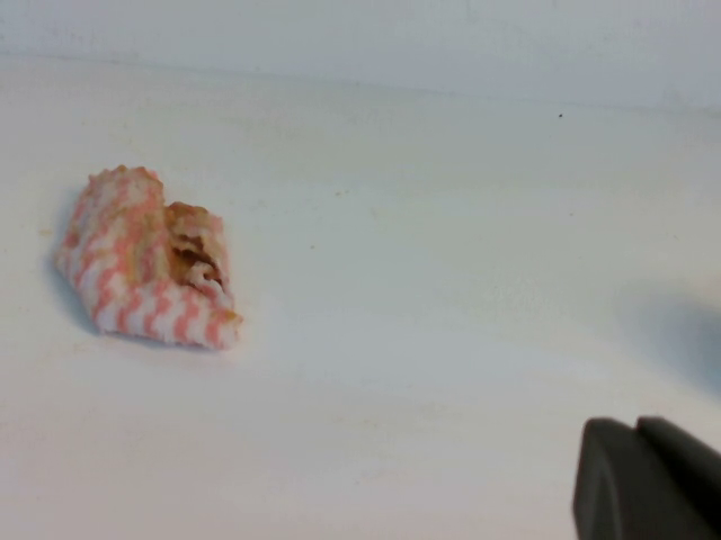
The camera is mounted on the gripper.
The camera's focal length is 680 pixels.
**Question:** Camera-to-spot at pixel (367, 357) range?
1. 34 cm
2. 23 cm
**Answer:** 1

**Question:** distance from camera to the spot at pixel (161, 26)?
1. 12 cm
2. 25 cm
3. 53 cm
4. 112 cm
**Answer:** 3

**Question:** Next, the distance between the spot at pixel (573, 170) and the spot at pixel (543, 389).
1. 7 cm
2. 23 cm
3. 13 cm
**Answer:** 2

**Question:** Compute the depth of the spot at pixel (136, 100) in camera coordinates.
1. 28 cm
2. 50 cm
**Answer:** 2

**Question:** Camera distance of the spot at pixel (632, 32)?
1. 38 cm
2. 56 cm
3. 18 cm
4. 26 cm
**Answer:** 2

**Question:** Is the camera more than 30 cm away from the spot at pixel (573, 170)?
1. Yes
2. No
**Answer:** 1

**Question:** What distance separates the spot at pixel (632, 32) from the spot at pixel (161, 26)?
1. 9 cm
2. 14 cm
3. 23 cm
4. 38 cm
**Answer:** 4

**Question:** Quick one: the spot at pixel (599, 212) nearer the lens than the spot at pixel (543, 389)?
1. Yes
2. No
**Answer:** 2

